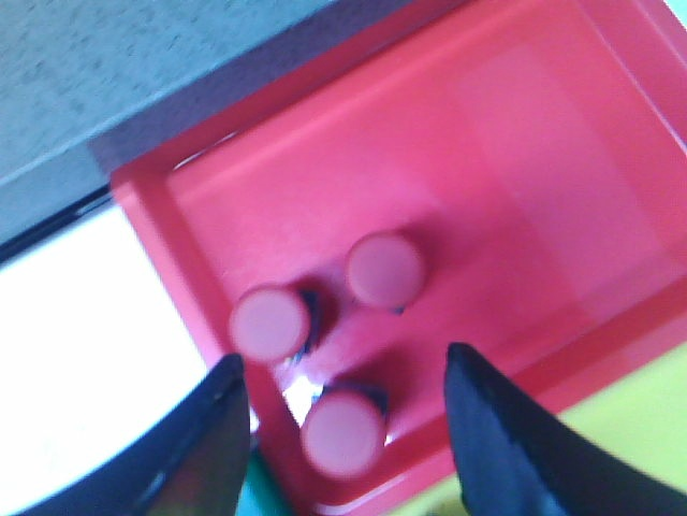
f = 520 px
1. Which horizontal and vertical shift centers the end effector on the red tray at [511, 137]? Answer in centimetres. Number only. Use signs: + is right and down.
[+10.5, -1.9]
2. The red button at [345, 429]: still ahead of the fingertips after they advance 4 cm in the direction they face? Return a boolean.
true
3. how much to move the arm left or right and up or down so it lines up with the red button at [345, 429]
Answer in centimetres. Number only. Use signs: + is right and down.
[+0.0, +8.9]
4. Estimate depth: the red tray. Answer in centimetres. Number only.
32.9
